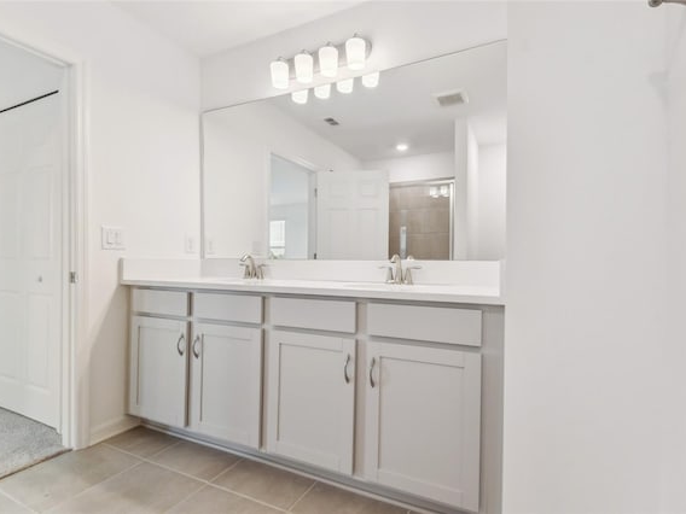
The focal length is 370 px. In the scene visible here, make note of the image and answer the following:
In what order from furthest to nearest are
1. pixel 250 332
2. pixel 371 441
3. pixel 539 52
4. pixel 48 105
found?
pixel 48 105
pixel 250 332
pixel 371 441
pixel 539 52

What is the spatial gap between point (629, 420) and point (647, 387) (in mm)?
83

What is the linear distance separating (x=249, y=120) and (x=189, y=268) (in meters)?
1.03

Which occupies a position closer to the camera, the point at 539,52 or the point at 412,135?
the point at 539,52

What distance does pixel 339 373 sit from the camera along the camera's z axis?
1.46 m

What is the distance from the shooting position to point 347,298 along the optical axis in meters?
1.46

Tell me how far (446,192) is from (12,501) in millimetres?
2243

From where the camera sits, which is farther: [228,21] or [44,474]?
[228,21]

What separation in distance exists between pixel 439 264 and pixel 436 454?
880 millimetres

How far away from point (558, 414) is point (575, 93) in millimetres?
748

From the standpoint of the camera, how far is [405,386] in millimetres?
1348

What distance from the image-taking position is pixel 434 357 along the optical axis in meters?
1.30

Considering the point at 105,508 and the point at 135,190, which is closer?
the point at 105,508

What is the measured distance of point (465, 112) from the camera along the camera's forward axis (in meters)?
1.79

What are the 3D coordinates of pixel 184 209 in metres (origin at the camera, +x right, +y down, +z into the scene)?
(-1.03, -0.31, 2.42)

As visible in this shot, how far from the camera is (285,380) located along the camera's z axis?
62.2 inches

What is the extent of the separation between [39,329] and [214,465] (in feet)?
4.47

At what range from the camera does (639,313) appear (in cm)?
76

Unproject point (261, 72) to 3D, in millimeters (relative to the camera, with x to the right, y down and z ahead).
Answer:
(-510, -1156, 2315)

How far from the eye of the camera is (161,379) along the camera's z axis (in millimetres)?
1934

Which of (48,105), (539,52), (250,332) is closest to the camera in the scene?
(539,52)

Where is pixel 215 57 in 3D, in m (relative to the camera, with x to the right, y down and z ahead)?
(-0.85, -1.33, 2.47)

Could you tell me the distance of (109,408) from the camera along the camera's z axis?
6.59 feet
